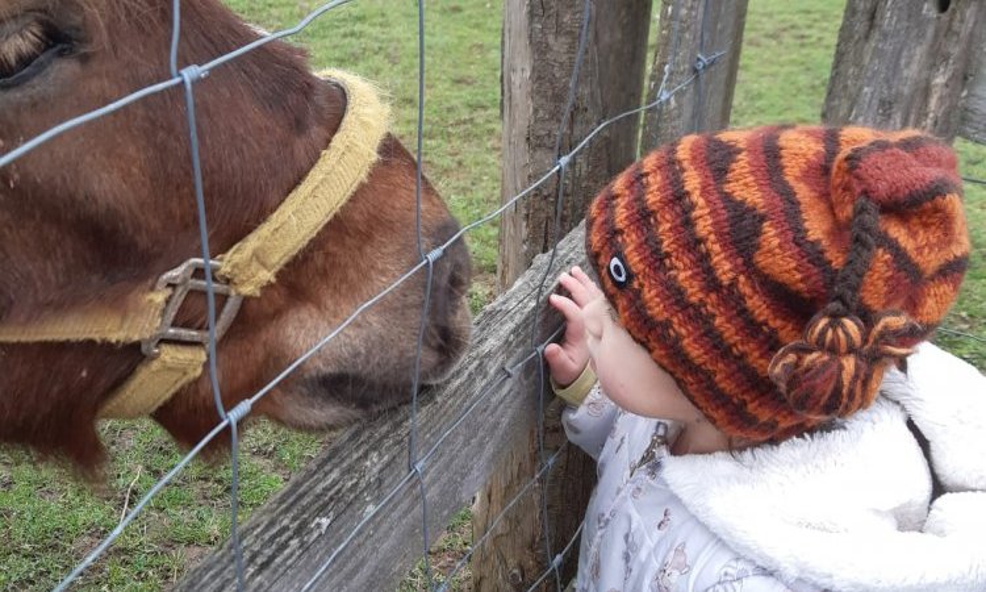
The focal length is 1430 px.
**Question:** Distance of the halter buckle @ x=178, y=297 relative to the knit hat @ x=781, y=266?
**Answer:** 35.2 cm

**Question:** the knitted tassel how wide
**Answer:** 5.6 cm

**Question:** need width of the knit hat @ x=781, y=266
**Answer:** 20.8 cm

